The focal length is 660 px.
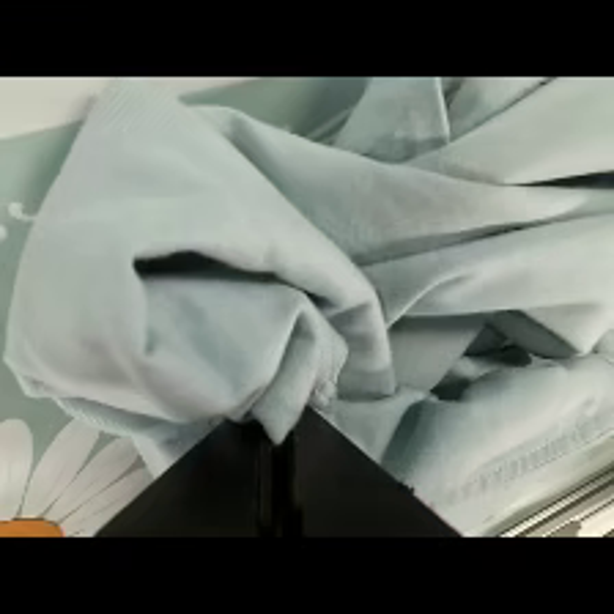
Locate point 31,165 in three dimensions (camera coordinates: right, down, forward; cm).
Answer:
(-6.0, -3.6, 15.5)

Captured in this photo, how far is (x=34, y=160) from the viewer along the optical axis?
154mm

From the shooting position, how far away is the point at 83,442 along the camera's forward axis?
21.1 centimetres

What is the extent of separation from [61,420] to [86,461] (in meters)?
0.022

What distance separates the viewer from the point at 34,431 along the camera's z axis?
0.651ft

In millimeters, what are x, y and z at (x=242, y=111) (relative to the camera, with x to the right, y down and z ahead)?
(-11, -55, 174)

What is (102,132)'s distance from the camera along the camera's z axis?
0.145 metres

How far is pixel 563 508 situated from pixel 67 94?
0.439 m

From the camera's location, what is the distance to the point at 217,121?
0.161 meters

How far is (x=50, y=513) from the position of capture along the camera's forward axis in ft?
0.727

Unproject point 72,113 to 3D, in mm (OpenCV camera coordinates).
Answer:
(-49, -47, 152)

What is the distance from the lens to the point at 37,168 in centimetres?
15.6

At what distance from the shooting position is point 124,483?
0.231 meters

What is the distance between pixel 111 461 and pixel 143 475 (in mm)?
17

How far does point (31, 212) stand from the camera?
0.528 feet

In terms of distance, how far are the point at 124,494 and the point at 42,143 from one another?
0.132 metres
